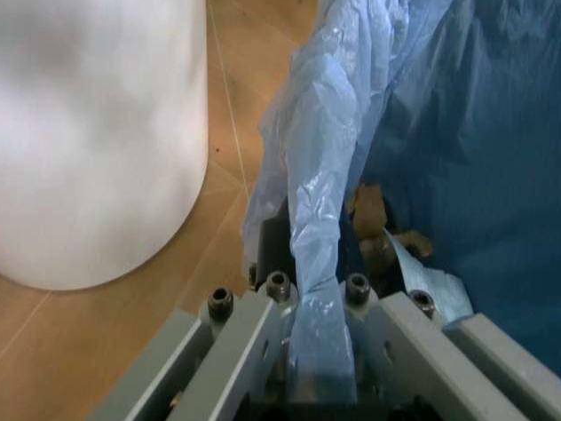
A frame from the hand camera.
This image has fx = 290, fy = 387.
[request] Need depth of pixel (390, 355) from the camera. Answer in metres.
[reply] 0.080 m
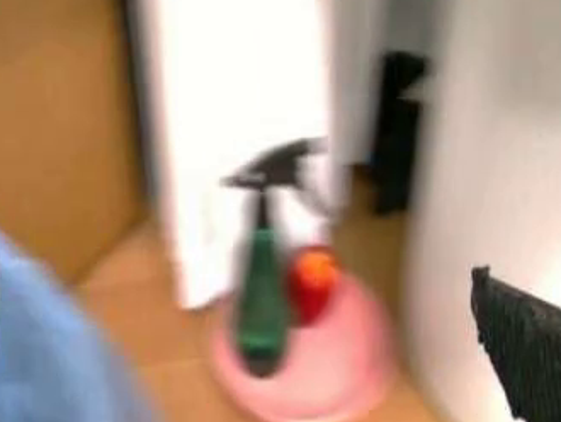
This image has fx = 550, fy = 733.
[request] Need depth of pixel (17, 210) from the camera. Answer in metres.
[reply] 0.697 m
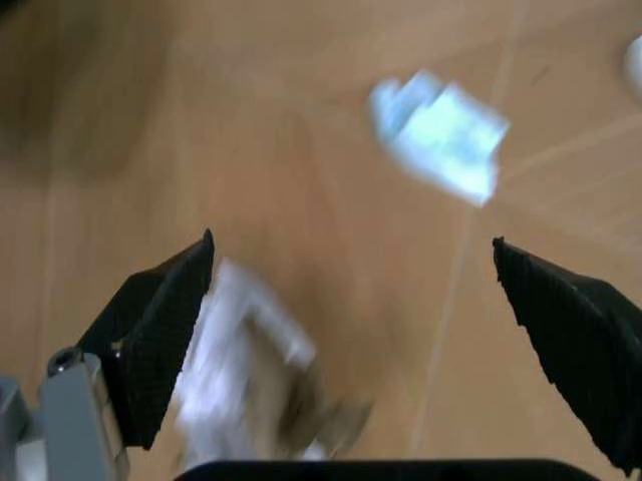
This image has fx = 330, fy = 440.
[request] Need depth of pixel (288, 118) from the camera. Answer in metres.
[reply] 0.393 m
